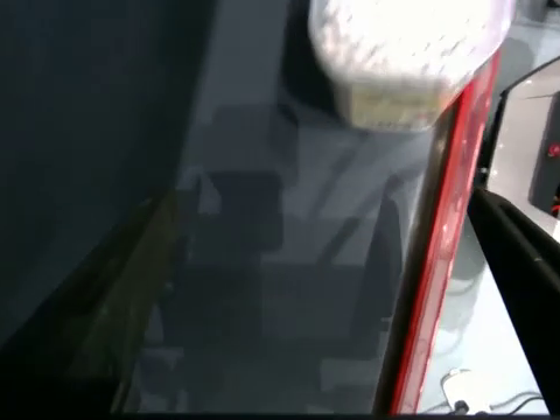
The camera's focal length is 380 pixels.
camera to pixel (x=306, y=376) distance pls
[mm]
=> Roughly 206 millimetres from the viewpoint.
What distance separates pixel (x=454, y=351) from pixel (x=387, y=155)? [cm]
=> approx 103.5 centimetres
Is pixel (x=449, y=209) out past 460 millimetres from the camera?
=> no
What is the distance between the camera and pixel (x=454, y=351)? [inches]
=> Pixel (x=454, y=351) sits about 41.1 inches away.
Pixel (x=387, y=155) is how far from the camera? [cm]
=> 20.0 centimetres, roughly.
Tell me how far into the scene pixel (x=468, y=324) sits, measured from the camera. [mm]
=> It's roughly 1045 millimetres from the lens.
